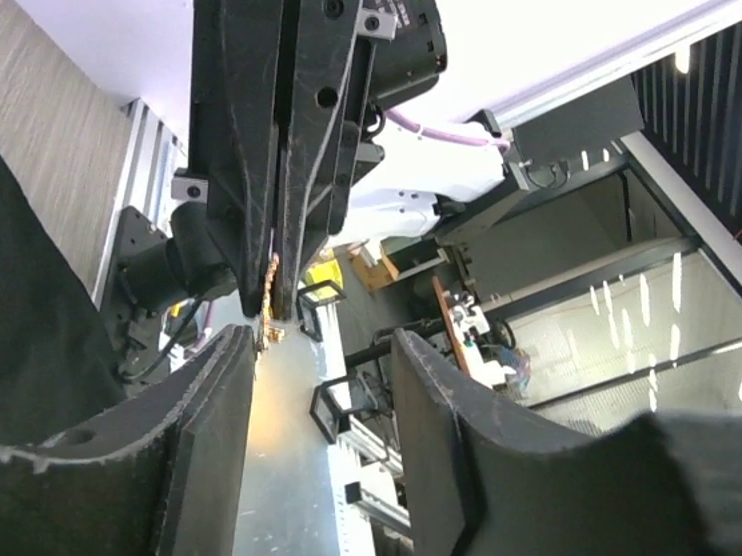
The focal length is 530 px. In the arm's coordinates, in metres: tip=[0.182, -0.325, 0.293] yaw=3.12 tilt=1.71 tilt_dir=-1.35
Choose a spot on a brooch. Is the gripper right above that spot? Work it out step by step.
Brooch: at (268, 290)
Where the gripper would land: left of the image
Error right in the image ≈ -0.010 m (measured parallel to the ground, though from here the point appears right of the landing spot)
Error up in the image ≈ 0.020 m
Image right, in the arm's axes = (cos(yaw), sin(yaw)) = (cos(3.12), sin(3.12)) = (-1.000, 0.022)
Image up, in the arm's axes = (-sin(yaw), cos(yaw)) = (-0.022, -1.000)
Move = error right × image right + error up × image up = -0.010 × (-1.000, 0.022) + 0.020 × (-0.022, -1.000) = (0.010, -0.020) m
New position = tip + move = (0.182, -0.325) + (0.010, -0.020) = (0.192, -0.345) m
Distance to move = √(0.010² + (-0.020)²) = 0.022 m
Lined up (within 0.02 m)? 0.022 ≥ 0.02, so no
